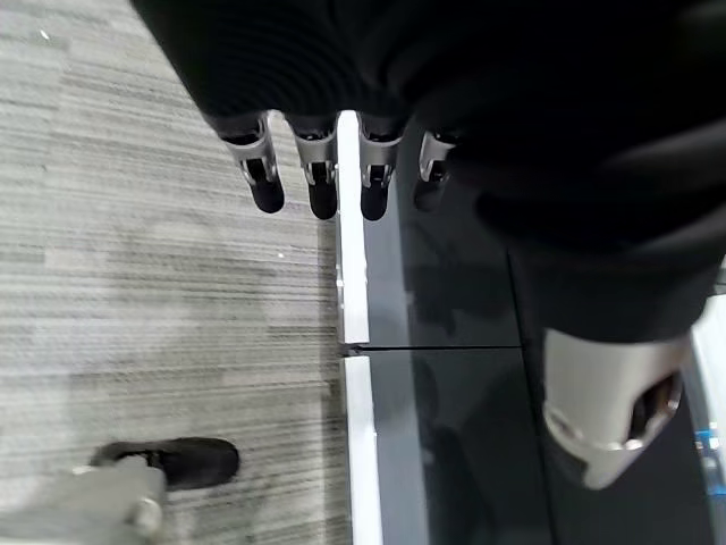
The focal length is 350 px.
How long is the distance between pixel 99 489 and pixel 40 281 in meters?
0.420

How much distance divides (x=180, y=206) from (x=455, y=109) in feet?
2.209

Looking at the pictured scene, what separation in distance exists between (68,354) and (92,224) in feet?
0.670

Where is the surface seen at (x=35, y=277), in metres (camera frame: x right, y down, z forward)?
(-0.487, -0.024, 0.521)

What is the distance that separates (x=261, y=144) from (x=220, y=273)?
1.741 feet

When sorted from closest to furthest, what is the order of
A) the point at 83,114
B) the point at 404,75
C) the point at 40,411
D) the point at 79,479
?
the point at 404,75 → the point at 79,479 → the point at 40,411 → the point at 83,114

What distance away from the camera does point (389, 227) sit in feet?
1.923

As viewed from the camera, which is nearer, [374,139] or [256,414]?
[374,139]

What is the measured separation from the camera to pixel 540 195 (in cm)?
4.9

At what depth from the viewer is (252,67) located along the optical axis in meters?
0.064

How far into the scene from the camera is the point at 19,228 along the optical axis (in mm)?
529

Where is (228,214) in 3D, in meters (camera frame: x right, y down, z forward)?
(-0.256, -0.146, 0.649)

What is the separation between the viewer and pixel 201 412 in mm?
557

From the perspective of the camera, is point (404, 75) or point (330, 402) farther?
point (330, 402)

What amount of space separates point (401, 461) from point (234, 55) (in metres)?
0.523

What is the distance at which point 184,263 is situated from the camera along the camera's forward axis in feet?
1.969

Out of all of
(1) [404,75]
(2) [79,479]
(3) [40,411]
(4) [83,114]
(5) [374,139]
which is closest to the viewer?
(1) [404,75]

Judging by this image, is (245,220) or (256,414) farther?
(245,220)

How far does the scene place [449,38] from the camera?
4.7 centimetres

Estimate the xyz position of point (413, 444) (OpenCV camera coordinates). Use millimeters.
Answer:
(63, 216, 513)

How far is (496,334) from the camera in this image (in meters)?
0.622

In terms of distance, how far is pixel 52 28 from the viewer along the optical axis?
61.6cm

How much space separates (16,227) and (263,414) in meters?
0.463
